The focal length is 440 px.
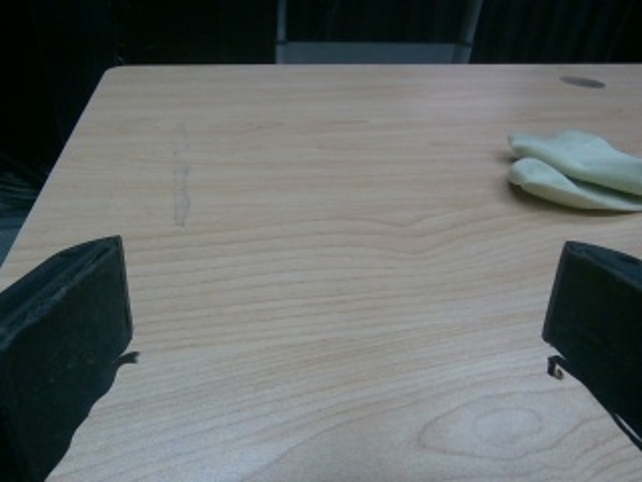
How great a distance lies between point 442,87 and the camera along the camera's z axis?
493 mm

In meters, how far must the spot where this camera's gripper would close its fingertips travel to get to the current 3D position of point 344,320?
0.072

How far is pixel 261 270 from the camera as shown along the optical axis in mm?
202

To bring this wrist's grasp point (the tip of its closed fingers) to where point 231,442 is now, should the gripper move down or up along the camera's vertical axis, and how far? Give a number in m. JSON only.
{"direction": "down", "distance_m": 0.056}

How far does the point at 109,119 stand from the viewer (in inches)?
13.66

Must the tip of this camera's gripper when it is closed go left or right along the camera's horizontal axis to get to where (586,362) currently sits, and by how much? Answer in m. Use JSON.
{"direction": "right", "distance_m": 0.046}

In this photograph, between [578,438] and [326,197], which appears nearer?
[578,438]

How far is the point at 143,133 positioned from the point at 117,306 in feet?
0.921

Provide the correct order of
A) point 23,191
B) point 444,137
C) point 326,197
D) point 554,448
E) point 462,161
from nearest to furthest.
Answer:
point 554,448 → point 326,197 → point 462,161 → point 444,137 → point 23,191

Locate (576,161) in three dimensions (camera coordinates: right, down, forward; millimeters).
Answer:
(167, -52, 293)

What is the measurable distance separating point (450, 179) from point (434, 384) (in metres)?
0.173

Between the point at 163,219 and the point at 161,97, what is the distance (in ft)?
0.720

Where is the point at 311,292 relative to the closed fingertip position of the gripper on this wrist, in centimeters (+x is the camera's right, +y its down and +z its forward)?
(-0.8, 1.6, 8.0)

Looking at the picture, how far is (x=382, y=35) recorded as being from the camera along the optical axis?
1.507m

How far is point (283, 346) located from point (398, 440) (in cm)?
5.2

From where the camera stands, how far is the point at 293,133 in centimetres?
34.6

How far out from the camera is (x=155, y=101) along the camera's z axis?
1.274 ft

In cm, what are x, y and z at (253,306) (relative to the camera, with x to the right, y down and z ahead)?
(-2.9, 2.8, 18.2)

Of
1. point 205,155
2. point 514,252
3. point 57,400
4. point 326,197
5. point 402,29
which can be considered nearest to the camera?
point 57,400

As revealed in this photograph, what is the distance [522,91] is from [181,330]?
0.474 meters

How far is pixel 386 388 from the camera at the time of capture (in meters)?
0.154

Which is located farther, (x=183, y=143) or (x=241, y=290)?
(x=183, y=143)

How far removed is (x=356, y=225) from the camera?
240mm

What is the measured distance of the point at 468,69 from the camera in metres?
0.575

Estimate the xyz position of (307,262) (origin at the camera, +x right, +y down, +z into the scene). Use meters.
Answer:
(-0.007, 0.010, 0.210)

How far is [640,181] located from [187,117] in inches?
12.84
